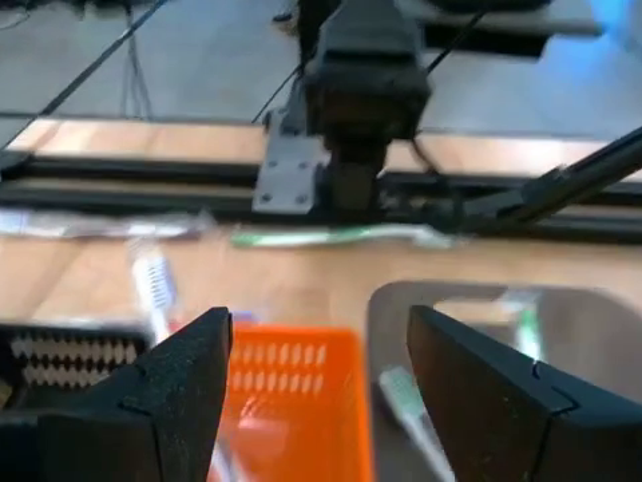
Q1. Vertically, in the tool's frame, how far is it from the tool tip's line to the black basket at (19,366)? A rough figure will do.
A1. down 0.10 meters

Q2. Is the black basket at (19,366) leftward or rightward of the gripper?
A2. left

Q3. What's the distance to the orange basket at (294,433) from the camera position? A rough figure will do.
A3. approx. 0.25 meters

